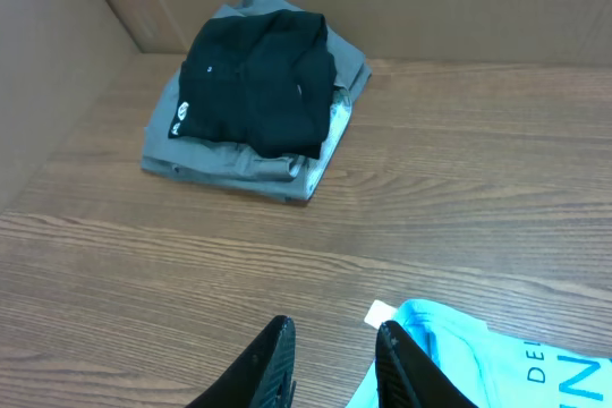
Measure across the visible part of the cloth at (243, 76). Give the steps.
Real size ~ 20.3 cm
Opposite edges: (181, 65), (331, 93)
Apparent size = sqrt((331 - 181)**2 + (93 - 65)**2) = 153 px
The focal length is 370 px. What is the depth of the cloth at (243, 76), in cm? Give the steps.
Distance from the camera = focal length * real size / apparent size = 370 * 20.3 / 153 = 49.1 cm
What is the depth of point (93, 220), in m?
0.486
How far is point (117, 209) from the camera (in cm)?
49.3
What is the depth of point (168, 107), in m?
0.507
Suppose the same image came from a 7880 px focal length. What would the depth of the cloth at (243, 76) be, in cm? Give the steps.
Distance from the camera = focal length * real size / apparent size = 7880 * 20.3 / 153 = 1045.5 cm
